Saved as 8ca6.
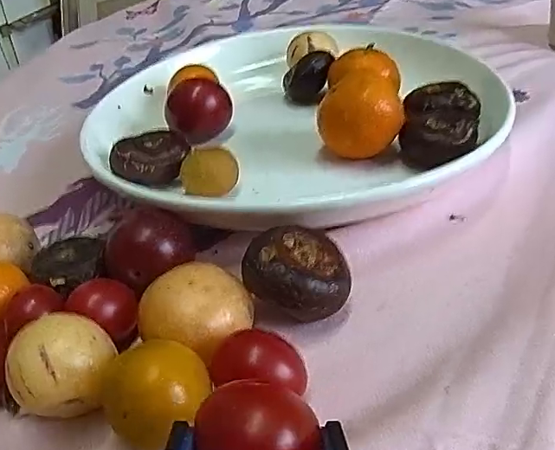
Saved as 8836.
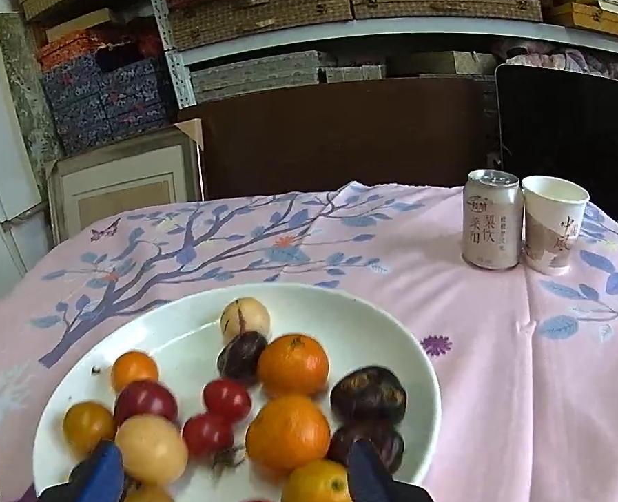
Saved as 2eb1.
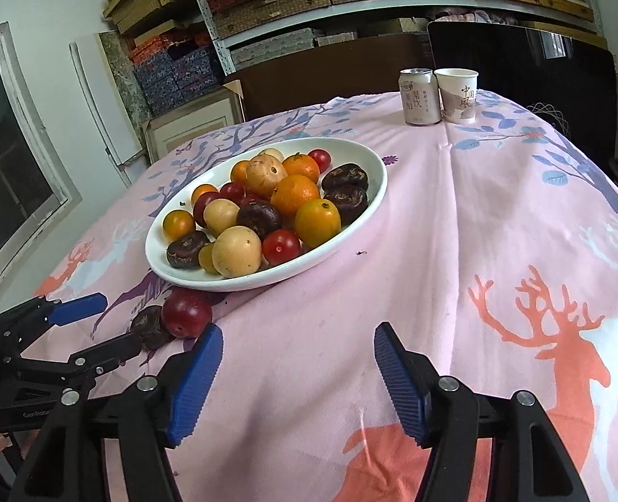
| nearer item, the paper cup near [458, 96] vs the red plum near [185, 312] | the red plum |
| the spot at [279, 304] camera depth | 8 inches |
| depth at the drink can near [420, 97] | 15 inches |
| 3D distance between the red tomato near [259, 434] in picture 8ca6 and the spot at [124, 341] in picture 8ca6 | 4 inches |
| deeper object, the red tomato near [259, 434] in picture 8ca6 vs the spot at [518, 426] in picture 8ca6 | the spot at [518, 426] in picture 8ca6 |
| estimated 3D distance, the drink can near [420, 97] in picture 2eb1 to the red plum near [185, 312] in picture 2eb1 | 17 inches |
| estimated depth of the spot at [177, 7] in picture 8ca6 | 28 inches |
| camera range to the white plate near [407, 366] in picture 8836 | 10 inches |
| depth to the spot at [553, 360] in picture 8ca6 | 7 inches |
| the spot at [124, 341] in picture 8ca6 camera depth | 8 inches |
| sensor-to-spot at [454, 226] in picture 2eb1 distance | 8 inches |
